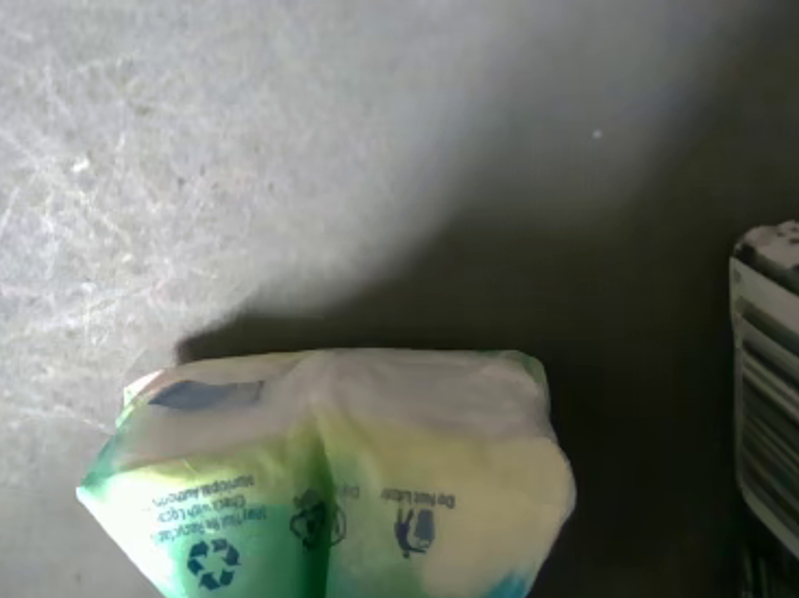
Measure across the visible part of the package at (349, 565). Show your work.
Physical size ≈ 3.7 cm
Edge pixels: (138, 565), (538, 565)
Size in the image = 538 - 138 = 400 px
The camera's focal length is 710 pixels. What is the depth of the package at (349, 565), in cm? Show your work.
Depth = focal length × physical size / size in the image = 710 × 3.7 / 400 = 6.6 cm
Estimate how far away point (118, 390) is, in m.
0.095
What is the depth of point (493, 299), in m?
0.085
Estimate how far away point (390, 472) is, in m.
0.064
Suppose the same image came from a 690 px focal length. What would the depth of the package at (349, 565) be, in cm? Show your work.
Depth = focal length × physical size / size in the image = 690 × 3.7 / 400 = 6.4 cm
